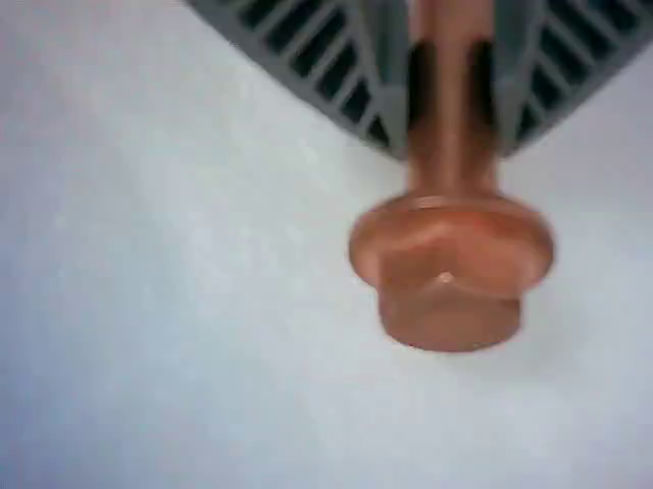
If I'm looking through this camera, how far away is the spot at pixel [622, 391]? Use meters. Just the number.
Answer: 0.14
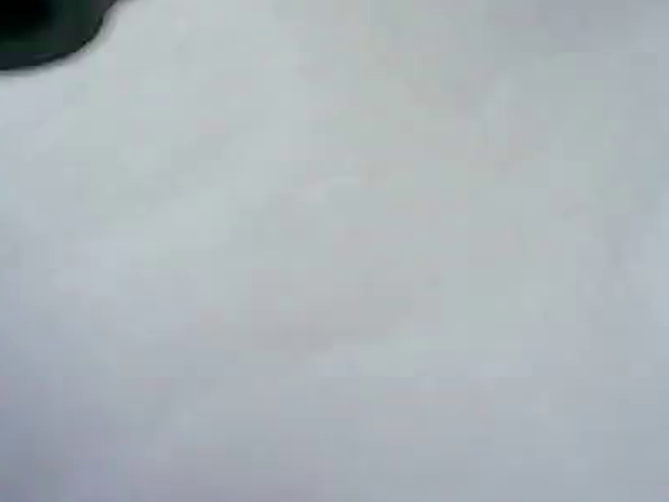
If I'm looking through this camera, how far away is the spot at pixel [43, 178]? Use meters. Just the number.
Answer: 0.17
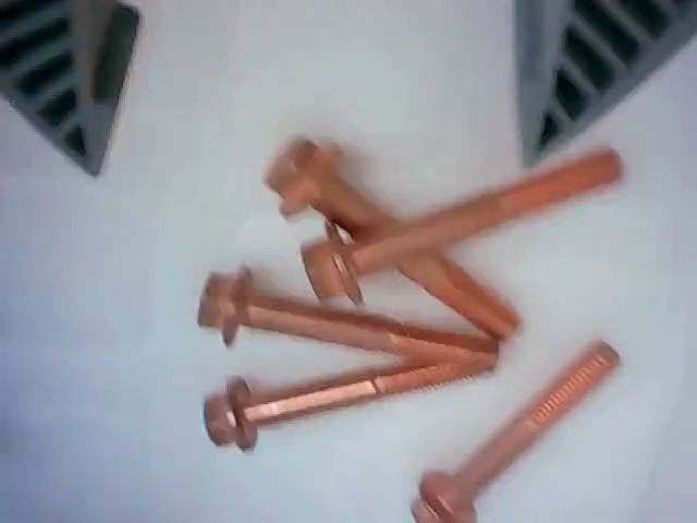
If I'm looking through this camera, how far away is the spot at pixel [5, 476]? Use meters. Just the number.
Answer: 0.18
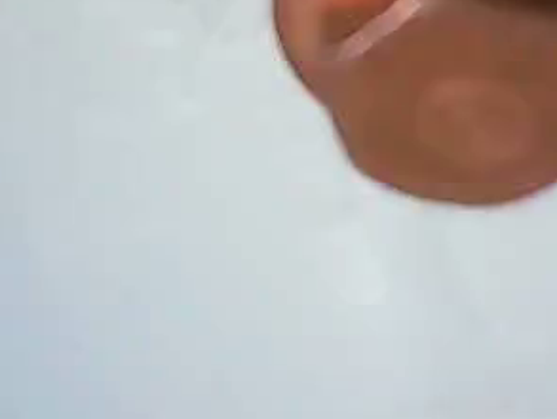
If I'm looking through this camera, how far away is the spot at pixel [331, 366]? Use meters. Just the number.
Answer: 0.32
